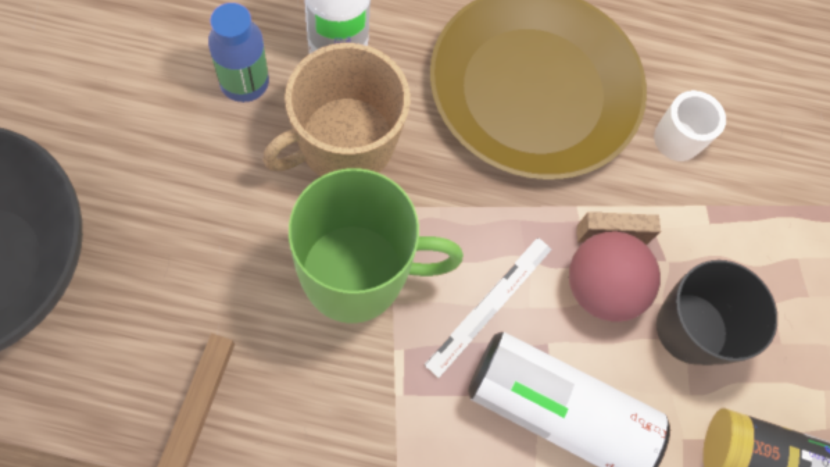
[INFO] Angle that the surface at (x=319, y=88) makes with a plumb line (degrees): 5
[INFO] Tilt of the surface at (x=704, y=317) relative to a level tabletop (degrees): 0
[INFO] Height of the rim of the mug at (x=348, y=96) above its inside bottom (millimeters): 72
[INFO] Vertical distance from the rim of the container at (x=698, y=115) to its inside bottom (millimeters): 44
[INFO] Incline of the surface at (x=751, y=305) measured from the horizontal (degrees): 83
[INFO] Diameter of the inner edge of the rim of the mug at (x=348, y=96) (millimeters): 85
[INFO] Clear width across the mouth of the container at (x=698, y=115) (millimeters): 35
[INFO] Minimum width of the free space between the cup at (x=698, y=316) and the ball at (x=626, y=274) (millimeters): 7
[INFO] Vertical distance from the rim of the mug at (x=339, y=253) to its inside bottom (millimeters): 106
